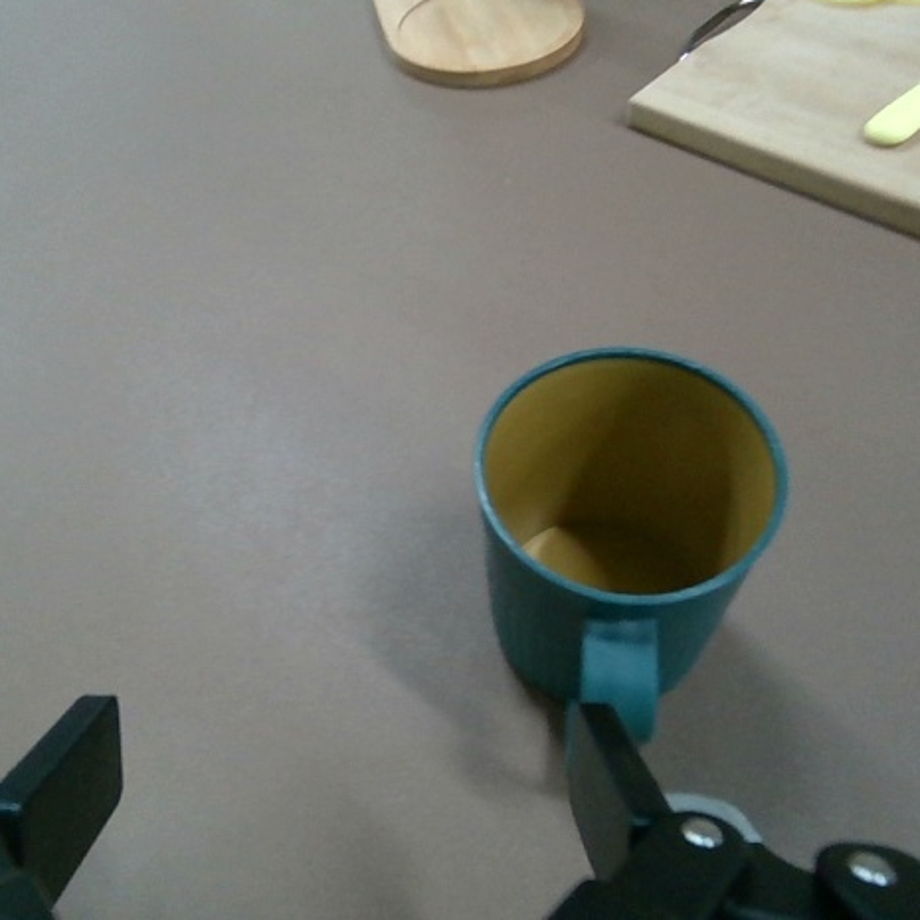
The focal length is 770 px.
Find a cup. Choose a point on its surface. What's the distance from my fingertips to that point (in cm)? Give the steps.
Where the fingertips would meet: pixel (347, 743), depth ≈ 16.4 cm
Cup: pixel (630, 473), depth ≈ 26.8 cm
Ahead = object depth - fingertip depth = 26.8 - 16.4 = 10.4 cm
Right of the fingertips ≈ 9.2 cm
Down from the fingertips ≈ -5.5 cm
Distance = √(ahead² + right² + down²) = √(10.4² + 9.2² + (-5.5)²) = 14.9 cm
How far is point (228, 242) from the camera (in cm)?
43.7
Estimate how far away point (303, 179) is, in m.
0.466
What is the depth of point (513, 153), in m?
0.455
